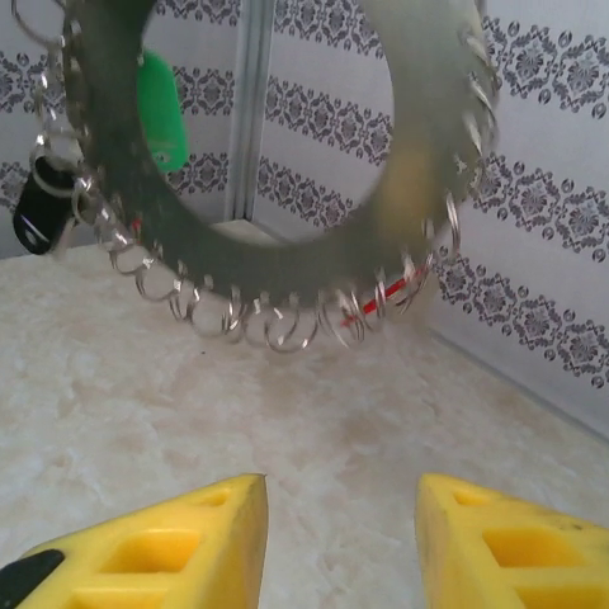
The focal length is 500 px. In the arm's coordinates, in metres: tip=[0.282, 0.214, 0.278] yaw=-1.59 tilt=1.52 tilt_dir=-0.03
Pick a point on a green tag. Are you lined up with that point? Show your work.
Green tag: at (163, 108)
Going straight down, the gripper lands: below the image
Offset right in the image ~ -0.072 m
Offset up in the image ~ 0.125 m
Image right, in the arm's axes = (cos(yaw), sin(yaw)) = (cos(-1.59), sin(-1.59)) = (-0.019, -1.000)
Image up, in the arm's axes = (-sin(yaw), cos(yaw)) = (1.000, -0.019)
Move = offset right * image right + offset up * image up = -0.072 * (-0.019, -1.000) + 0.125 * (1.000, -0.019) = (0.126, 0.070) m
New position = tip + move = (0.282, 0.214) + (0.126, 0.070) = (0.408, 0.284) m
Length of the move = sqrt(0.126**2 + 0.070**2) = 0.144 m
Lined up (within 0.02 m)? 0.144 >= 0.02, so no
